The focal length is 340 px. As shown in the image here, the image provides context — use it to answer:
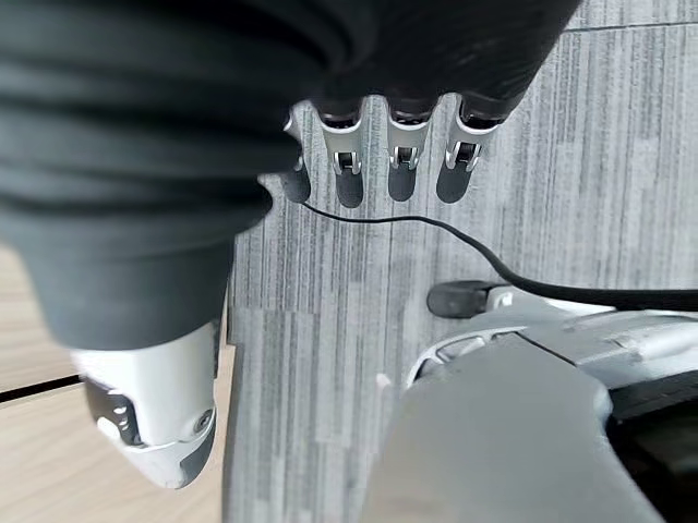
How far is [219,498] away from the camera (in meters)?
0.724

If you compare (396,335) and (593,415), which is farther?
(396,335)

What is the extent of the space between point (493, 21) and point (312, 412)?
696 millimetres

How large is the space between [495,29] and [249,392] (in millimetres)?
736

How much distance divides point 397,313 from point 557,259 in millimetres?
273

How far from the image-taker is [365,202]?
25.08 inches

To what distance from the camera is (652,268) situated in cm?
52.8

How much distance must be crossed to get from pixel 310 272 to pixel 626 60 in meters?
0.611

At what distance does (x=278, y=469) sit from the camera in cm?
70.2

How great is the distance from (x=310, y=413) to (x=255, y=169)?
684mm

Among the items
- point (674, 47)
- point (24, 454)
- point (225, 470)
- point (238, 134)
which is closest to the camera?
point (238, 134)

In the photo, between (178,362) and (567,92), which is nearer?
(178,362)

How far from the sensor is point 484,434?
9.3 centimetres

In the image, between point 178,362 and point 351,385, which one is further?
point 351,385

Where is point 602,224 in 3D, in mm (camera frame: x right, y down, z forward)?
(428, -83, 543)

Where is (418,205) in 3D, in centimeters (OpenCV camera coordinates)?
(15.6, -12.9, 61.4)

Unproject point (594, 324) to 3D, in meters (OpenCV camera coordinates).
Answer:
(0.097, 0.017, 0.127)

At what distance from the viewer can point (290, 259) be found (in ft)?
2.234

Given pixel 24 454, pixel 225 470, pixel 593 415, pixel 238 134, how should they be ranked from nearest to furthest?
pixel 238 134 < pixel 593 415 < pixel 24 454 < pixel 225 470

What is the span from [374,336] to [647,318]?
53.5 centimetres

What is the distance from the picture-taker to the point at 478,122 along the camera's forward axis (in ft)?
0.402

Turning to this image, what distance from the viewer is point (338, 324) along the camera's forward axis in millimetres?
661

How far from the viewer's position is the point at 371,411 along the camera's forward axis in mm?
651
